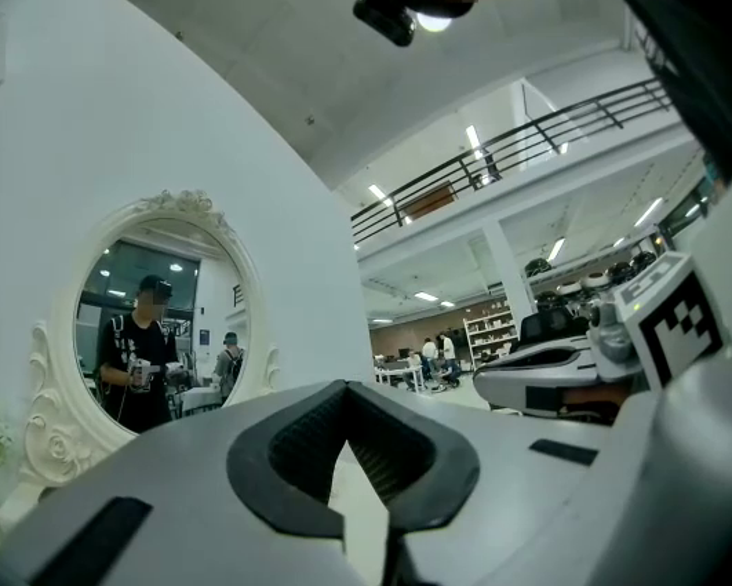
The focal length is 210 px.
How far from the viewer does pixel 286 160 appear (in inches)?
35.69

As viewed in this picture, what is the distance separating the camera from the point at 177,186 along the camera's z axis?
39.8 centimetres

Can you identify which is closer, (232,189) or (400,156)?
(232,189)

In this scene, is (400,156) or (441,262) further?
(400,156)

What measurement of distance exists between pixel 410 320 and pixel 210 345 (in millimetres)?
6001

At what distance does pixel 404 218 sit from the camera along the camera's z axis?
129.67 inches

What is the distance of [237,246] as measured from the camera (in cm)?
53.8

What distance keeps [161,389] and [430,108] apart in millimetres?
5020

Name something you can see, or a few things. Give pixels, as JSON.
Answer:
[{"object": "mirror", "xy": [159, 312]}]

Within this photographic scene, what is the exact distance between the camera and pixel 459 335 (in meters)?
6.245

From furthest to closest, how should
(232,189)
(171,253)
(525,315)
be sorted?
(525,315) > (232,189) > (171,253)

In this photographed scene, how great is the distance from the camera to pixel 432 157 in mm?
4462

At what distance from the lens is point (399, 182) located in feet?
16.873

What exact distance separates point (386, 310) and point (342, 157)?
3978 mm

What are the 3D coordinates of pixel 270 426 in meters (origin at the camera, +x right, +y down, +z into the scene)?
(-0.032, 0.048, 0.062)

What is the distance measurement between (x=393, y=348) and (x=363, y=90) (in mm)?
6407

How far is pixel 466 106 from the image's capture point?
3319mm

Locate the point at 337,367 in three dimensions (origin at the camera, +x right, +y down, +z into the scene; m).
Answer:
(-0.112, 0.301, 0.805)
